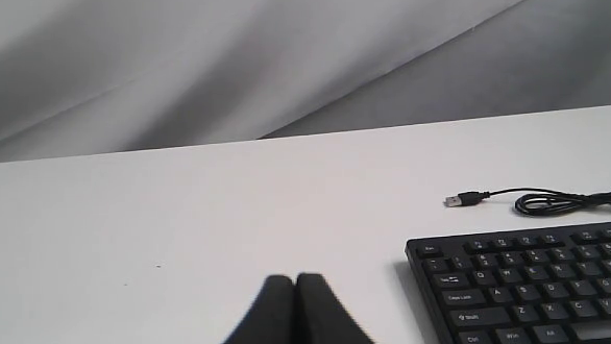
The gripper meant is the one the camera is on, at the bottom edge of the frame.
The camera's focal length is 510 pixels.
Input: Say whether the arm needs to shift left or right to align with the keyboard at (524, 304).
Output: Right
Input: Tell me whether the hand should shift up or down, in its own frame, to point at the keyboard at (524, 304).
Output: Down
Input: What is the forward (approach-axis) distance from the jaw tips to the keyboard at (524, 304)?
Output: 21.0 cm
